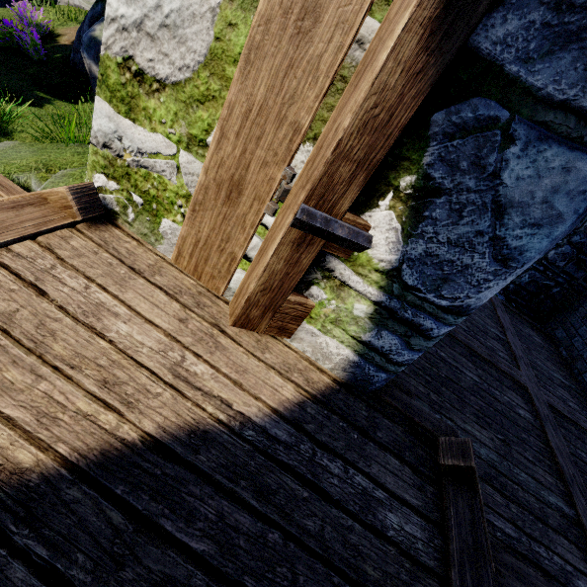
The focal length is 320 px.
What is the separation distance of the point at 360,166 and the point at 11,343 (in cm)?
161

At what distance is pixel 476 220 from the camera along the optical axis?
1397mm

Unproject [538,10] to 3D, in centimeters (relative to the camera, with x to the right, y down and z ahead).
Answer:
(81, -94, 105)

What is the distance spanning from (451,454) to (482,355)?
3237 mm

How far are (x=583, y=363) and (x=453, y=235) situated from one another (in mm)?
6988

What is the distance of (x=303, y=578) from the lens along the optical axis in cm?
121

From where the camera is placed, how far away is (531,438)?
3.73 m

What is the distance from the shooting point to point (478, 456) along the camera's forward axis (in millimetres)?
3065

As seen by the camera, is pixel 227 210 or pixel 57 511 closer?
pixel 57 511

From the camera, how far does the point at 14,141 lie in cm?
460

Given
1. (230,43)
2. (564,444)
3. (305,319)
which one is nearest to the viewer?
(230,43)

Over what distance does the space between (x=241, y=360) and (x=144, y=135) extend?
135 centimetres

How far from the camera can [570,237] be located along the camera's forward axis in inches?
264

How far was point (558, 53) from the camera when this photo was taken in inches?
42.6

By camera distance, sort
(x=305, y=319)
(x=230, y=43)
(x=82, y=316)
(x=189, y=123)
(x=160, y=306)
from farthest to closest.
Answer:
(x=305, y=319)
(x=160, y=306)
(x=189, y=123)
(x=82, y=316)
(x=230, y=43)

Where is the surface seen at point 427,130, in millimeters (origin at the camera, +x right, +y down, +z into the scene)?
(553, -672, 1305)

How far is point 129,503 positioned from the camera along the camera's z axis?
1.12 metres

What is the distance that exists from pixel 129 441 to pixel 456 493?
5.82 feet

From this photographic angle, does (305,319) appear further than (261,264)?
Yes

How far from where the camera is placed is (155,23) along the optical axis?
146 cm

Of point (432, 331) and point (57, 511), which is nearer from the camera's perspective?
point (57, 511)

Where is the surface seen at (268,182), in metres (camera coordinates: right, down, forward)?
(-0.13, -0.57, 1.61)

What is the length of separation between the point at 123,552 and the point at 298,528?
664 mm
